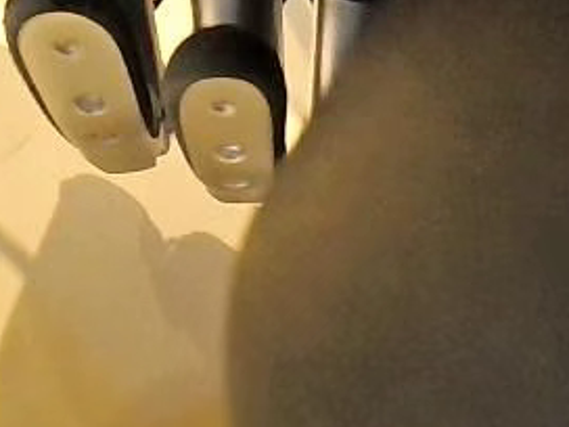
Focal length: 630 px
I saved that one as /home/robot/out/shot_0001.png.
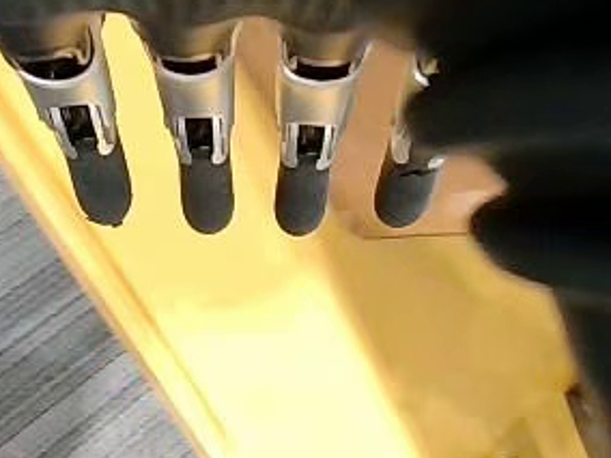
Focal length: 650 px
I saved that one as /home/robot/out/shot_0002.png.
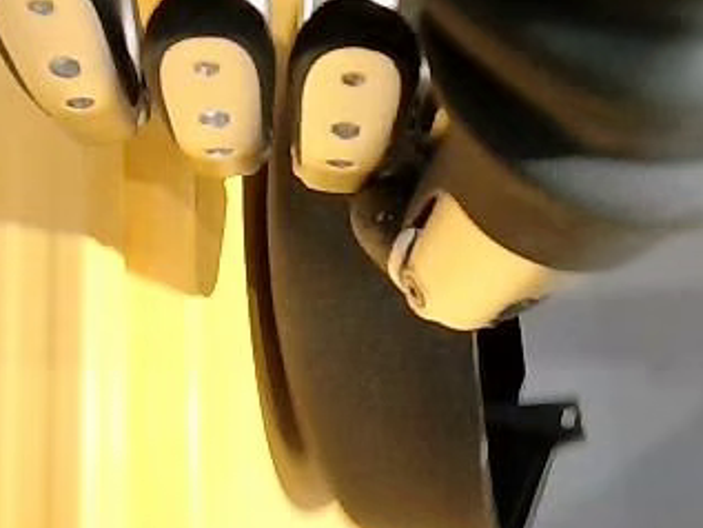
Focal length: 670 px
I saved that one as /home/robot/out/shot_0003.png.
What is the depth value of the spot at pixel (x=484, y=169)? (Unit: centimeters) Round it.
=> Approximately 7 centimeters.
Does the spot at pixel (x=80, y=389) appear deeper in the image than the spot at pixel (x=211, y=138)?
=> No.
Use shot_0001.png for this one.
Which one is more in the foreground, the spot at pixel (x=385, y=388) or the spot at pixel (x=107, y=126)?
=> The spot at pixel (x=385, y=388).
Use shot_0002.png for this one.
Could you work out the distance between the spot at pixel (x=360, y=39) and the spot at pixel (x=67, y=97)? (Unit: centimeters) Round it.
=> Approximately 5 centimeters.
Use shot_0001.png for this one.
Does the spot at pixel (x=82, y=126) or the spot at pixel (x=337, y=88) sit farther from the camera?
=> The spot at pixel (x=82, y=126).
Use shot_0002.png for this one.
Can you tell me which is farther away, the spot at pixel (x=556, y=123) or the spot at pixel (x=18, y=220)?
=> The spot at pixel (x=18, y=220).
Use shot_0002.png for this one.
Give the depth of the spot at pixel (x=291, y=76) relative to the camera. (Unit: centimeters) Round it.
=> Approximately 13 centimeters.
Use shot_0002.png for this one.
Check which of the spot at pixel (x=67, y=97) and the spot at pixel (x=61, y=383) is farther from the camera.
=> The spot at pixel (x=61, y=383).
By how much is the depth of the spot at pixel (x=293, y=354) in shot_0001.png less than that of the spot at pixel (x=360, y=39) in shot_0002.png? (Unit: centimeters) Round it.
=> 4 centimeters.
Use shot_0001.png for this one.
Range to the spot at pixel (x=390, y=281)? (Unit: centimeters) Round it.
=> Approximately 6 centimeters.
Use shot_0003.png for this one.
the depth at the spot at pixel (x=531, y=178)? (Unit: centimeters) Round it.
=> Approximately 7 centimeters.
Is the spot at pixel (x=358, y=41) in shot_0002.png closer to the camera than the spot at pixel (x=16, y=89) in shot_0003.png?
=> No.
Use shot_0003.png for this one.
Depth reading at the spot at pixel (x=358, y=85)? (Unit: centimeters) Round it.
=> Approximately 9 centimeters.
